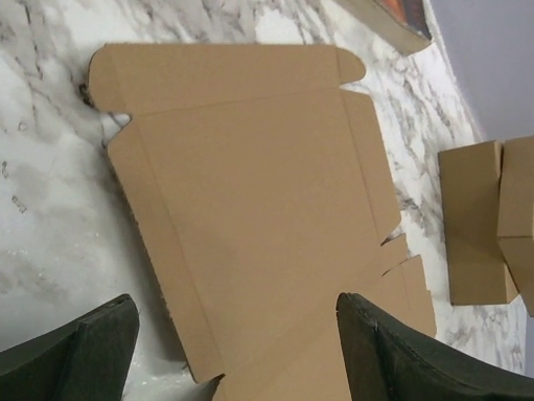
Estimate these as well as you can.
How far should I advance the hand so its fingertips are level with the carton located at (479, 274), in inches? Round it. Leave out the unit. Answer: 8
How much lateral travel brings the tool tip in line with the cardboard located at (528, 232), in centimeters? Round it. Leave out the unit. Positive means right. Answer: 27
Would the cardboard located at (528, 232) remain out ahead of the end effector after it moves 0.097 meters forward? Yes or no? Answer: Yes
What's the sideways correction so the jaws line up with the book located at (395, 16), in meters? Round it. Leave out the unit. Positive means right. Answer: 0.13
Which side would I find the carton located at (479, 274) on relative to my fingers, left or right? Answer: right
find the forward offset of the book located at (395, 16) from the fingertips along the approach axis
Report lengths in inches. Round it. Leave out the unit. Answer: 12
